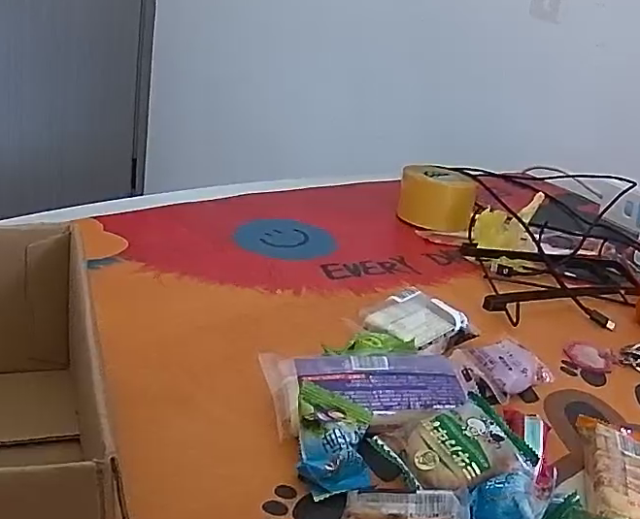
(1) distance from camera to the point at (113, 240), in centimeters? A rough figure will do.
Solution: ~61 centimeters
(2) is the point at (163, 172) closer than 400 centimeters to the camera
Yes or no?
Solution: yes
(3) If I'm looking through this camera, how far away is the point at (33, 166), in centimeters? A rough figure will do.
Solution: ~202 centimeters
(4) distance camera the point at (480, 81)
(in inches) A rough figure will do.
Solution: ~46 inches
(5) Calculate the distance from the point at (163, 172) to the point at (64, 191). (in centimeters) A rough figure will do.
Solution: ~31 centimeters
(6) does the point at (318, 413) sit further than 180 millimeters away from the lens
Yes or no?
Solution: yes
